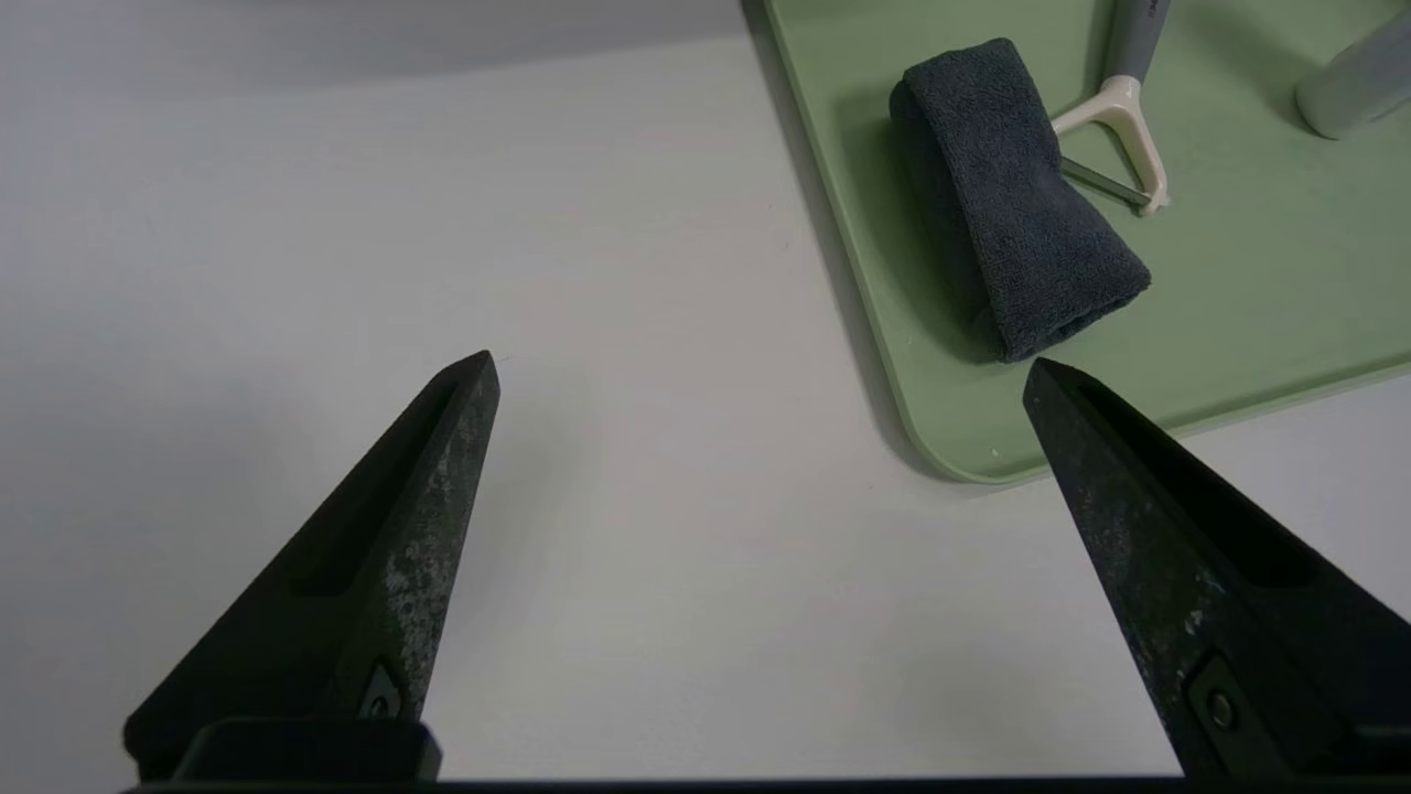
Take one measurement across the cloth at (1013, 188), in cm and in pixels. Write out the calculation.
True span: about 6.1 cm
Edges: (928, 238), (1064, 159)
Span in the image = sqrt((1064 - 928)^2 + (238 - 159)^2) = 157 px
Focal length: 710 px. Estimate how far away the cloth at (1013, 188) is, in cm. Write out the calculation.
Distance = focal length * true span / span in the image = 710 * 6.1 / 157 = 27.6 cm
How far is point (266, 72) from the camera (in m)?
0.287
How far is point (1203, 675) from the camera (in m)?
0.080
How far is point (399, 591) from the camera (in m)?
0.082
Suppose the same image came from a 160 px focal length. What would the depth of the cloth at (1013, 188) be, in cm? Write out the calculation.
Distance = focal length * true span / span in the image = 160 * 6.1 / 157 = 6.2 cm
